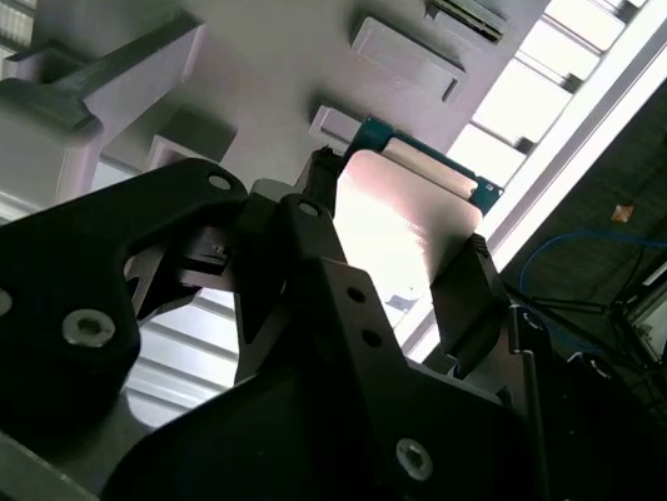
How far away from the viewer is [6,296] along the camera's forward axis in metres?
0.066

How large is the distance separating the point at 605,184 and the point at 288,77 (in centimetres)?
115.3

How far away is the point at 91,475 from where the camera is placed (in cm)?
6.2

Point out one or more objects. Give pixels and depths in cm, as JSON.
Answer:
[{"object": "cpu", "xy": [391, 223], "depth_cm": 14.9}]

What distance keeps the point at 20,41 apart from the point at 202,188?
221 mm

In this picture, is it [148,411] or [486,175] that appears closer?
[486,175]

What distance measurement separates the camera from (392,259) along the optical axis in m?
0.153

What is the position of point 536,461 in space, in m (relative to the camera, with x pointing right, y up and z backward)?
(0.032, -0.033, -0.075)

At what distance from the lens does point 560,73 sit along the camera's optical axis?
254mm

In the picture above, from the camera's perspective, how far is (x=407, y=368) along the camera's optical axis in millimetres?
81

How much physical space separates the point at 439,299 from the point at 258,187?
6.4 cm

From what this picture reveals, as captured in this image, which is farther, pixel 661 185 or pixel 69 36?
pixel 661 185

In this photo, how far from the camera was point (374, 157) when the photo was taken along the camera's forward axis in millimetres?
143

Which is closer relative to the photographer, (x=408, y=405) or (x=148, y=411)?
(x=408, y=405)

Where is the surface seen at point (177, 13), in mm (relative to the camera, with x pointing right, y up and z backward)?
(-75, 115, -241)

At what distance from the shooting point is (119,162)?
0.293m

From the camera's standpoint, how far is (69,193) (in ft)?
0.468

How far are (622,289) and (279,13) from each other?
1317 millimetres
